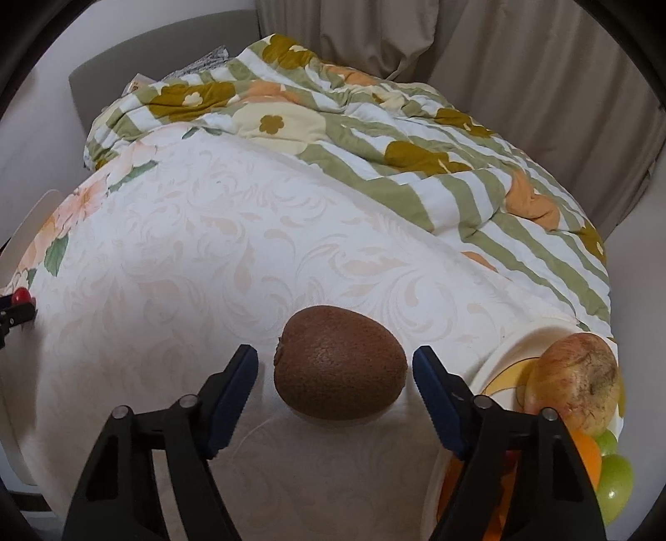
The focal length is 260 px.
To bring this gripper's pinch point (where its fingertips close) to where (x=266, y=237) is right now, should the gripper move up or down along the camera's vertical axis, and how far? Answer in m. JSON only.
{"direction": "up", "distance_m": 0.069}

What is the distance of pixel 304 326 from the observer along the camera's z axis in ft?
0.355

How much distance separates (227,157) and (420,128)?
651mm

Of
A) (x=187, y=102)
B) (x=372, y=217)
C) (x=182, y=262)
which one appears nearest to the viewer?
(x=182, y=262)

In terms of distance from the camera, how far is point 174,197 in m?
0.189

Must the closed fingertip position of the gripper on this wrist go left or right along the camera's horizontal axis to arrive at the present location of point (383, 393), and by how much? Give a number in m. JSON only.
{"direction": "right", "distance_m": 0.020}

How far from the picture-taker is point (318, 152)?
1.737 feet

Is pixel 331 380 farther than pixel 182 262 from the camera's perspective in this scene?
No

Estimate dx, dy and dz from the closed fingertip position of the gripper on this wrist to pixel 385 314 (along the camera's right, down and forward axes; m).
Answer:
(0.030, -0.018, 0.024)

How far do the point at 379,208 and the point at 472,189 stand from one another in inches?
14.29

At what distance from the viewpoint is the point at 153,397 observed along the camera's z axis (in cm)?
11.2

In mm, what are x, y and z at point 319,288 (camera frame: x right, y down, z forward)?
(-9, 2, 158)

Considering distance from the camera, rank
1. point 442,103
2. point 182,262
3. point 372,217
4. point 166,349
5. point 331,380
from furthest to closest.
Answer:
1. point 442,103
2. point 372,217
3. point 182,262
4. point 166,349
5. point 331,380

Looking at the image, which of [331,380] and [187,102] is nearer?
[331,380]

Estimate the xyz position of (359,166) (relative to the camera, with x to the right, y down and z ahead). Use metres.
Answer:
(0.055, -0.259, 0.516)

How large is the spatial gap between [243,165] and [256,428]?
0.219 m

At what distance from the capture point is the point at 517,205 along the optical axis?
50.7cm

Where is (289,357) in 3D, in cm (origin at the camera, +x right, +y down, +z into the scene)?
(-1.8, 3.1, 10.3)

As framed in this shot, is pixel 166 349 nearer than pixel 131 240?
Yes

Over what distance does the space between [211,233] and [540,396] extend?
0.239m

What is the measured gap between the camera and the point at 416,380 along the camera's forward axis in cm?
11.1

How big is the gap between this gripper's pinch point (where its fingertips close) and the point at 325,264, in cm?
6.2

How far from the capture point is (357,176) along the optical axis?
0.488 meters

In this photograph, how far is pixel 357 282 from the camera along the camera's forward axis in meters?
0.162

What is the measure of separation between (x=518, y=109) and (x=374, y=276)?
120.5 centimetres

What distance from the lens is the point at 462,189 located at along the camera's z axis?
420mm

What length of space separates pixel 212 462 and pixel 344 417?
7.8 centimetres
